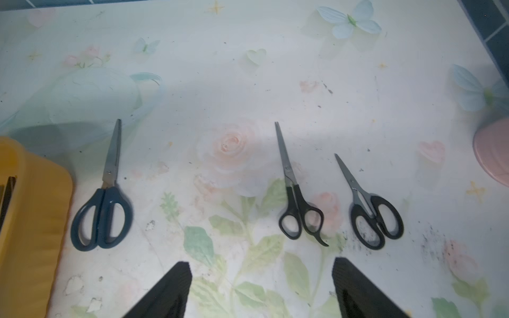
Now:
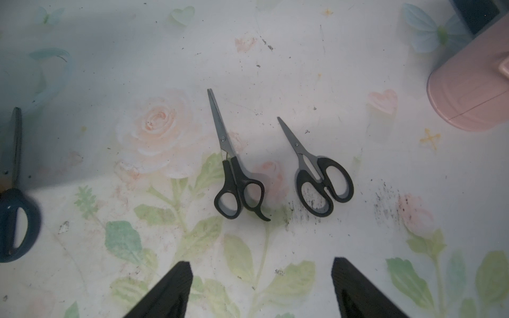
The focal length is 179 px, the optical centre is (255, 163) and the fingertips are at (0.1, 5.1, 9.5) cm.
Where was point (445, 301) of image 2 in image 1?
out of view
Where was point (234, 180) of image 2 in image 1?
[296, 205]
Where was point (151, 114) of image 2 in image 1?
[226, 137]
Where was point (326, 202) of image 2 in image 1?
[377, 236]
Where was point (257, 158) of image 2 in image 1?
[316, 188]
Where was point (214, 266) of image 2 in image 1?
[275, 279]
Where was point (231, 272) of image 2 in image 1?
[289, 287]
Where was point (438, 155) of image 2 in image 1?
[483, 207]
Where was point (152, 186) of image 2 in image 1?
[224, 200]
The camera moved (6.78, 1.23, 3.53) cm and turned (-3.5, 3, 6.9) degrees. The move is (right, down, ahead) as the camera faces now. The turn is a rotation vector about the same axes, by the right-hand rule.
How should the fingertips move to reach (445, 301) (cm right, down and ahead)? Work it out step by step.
Match in image 1: out of view, so can't triangulate
Estimated depth ~ 16.9 cm
Right of the camera ~ 18.0 cm
Down from the camera ~ 12.2 cm
Offset = (right, down, depth) - fingertips = (18.0, 12.2, 16.9) - (0.1, 5.1, 9.5) = (17.9, 7.1, 7.4) cm
Between the fingers? no
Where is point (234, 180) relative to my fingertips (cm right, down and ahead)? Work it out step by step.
Match in image 1: (296, 205)
Lens distortion: small
With the camera's turn undone = (296, 205) rotated by (3.5, -3, -6.9) degrees = (290, 189)
Shift in x = 290 - 234 = 56 px
Pixels from centre = 290 - 255 = 35 px
Depth = (focal length * move right - pixels from centre * move ahead) / shift = (179 * 6.78 - 35 * 3.53) / 56 = (1213.62 - 123.55) / 56 = 1090.07 / 56 = 19.5 cm
Right of the camera ~ -2.3 cm
Down from the camera ~ 1.7 cm
Offset = (right, down, depth) - fingertips = (-2.3, 1.7, 19.5) - (0.1, 5.1, 9.5) = (-2.4, -3.4, 10.0) cm
Between the fingers? no
